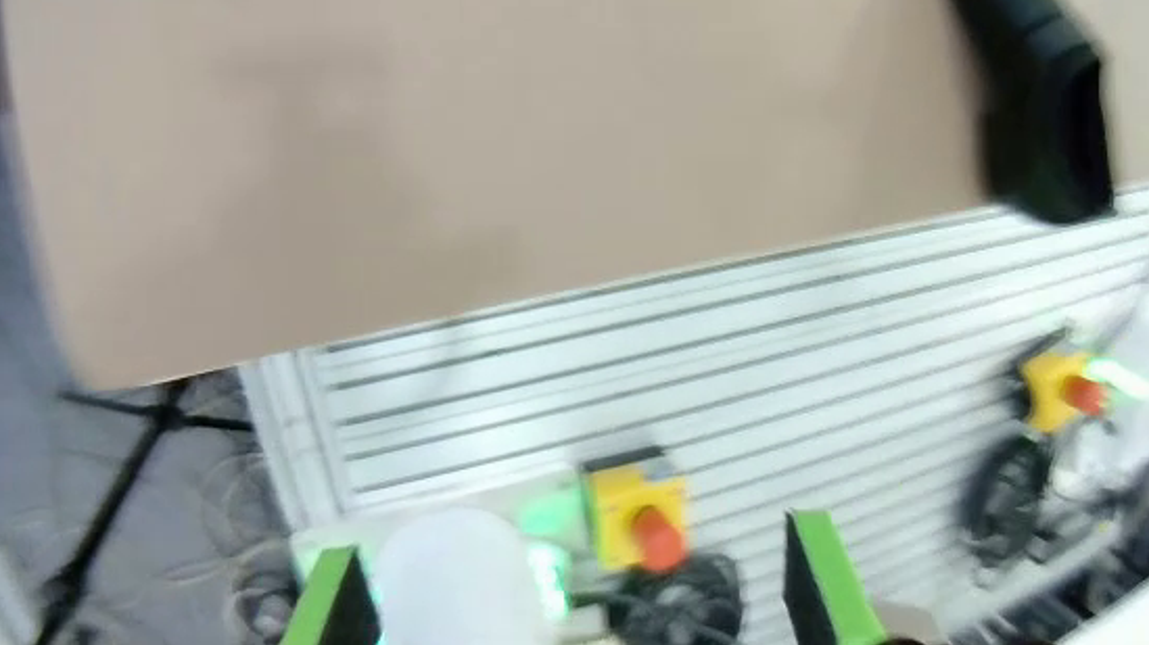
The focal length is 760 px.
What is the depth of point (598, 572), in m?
0.65
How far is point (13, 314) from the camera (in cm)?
114.5
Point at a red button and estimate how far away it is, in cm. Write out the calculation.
Pixel: (659, 541)
Endpoints: (650, 505), (666, 568)
Size in pixels = √((666 − 650)² + (568 − 505)²) = 65 px
Real size ≈ 5.2 cm
Distance from the camera = focal length × real size ÷ size in pixels = 760 × 5.2 ÷ 65 = 60.8 cm
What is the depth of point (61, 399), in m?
1.22
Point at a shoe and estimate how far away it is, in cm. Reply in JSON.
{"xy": [1045, 126], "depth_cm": 39.4}
